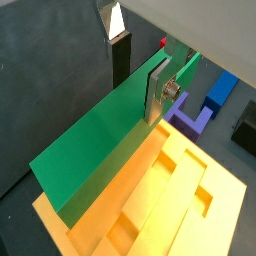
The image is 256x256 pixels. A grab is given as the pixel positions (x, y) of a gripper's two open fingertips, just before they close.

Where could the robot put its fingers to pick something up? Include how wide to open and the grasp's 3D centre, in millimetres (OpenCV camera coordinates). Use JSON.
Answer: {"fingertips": [[124, 226], [160, 173]], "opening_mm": 85, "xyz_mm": [29, 78, 237]}

